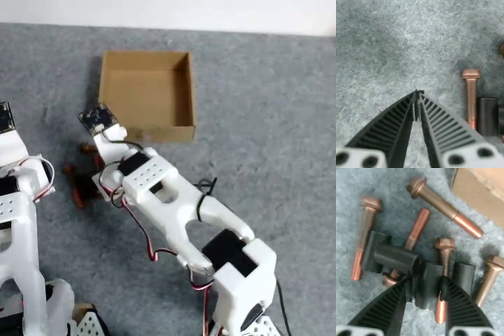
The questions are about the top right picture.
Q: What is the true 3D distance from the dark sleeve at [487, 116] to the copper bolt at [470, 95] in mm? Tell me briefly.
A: Best guess: 23 mm.
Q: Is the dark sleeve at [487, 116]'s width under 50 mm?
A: yes
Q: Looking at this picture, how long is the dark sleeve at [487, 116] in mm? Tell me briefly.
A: I'd guess 34 mm.
